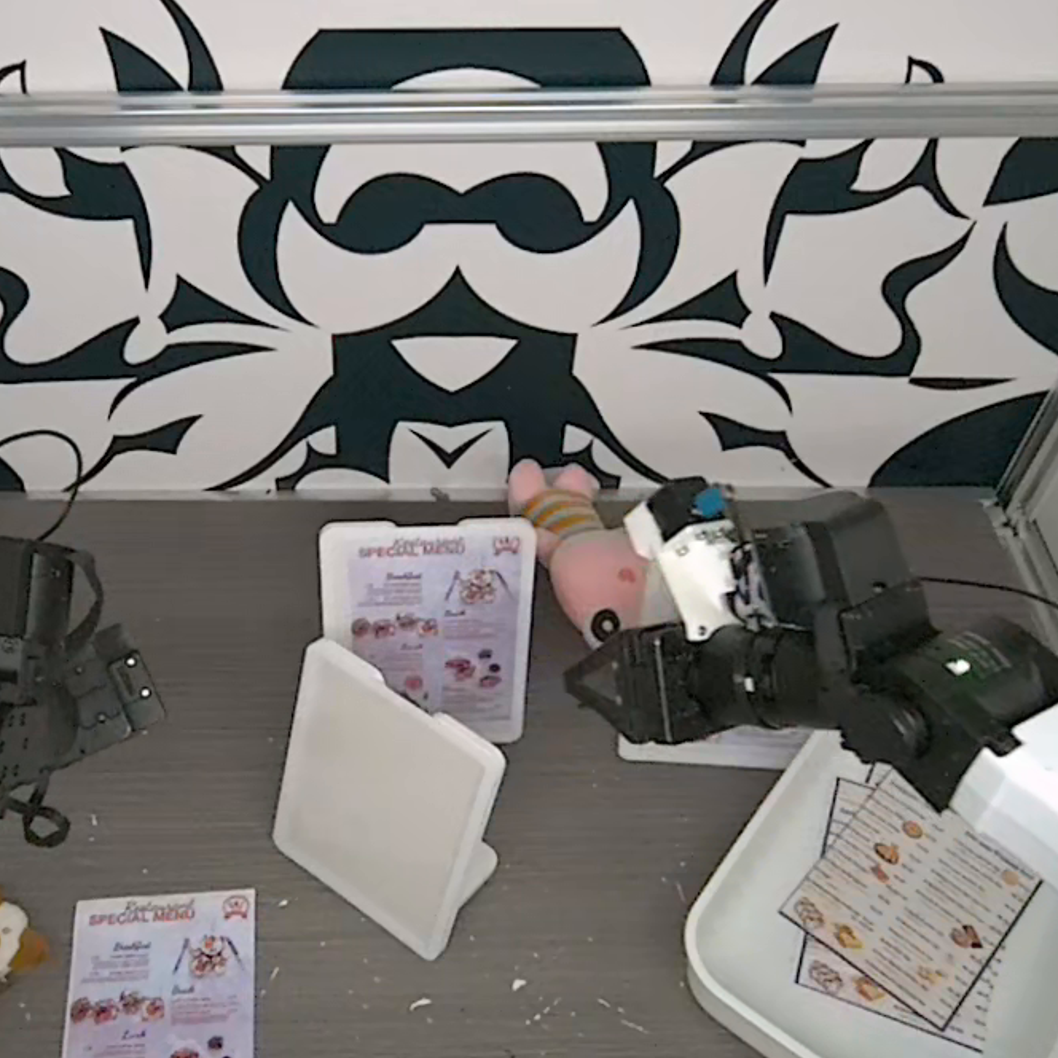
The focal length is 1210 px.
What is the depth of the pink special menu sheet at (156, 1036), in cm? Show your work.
Opposite edges: (59, 1036), (254, 1036)
Real span ≈ 14.3 cm
Span in pixels = 254 - 59 = 195 px
Depth = focal length * real span / span in pixels = 1210 * 14.3 / 195 = 88.7 cm
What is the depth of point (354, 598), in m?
0.949
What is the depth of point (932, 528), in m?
1.223
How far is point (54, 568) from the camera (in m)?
0.619
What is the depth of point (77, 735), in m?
0.702
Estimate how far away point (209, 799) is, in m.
0.970
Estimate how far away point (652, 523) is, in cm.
70.6
